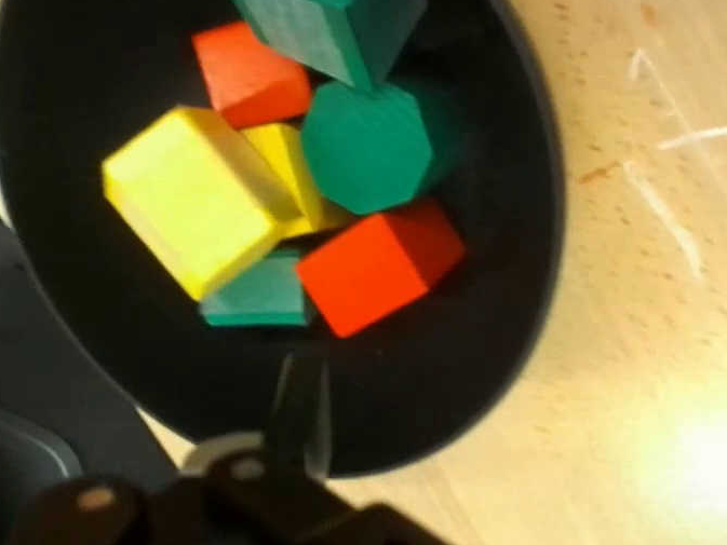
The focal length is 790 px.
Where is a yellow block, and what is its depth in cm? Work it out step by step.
Location: (201, 199)
Edge pixels: (146, 128), (253, 262)
Span in pixels = sqrt((253 - 146)**2 + (262 - 128)**2) = 171 px
Actual span ~ 4.4 cm
Depth = focal length * actual span / span in pixels = 790 * 4.4 / 171 = 20.3 cm
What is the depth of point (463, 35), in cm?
22.5
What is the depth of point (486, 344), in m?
0.235
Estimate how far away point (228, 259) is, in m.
0.215
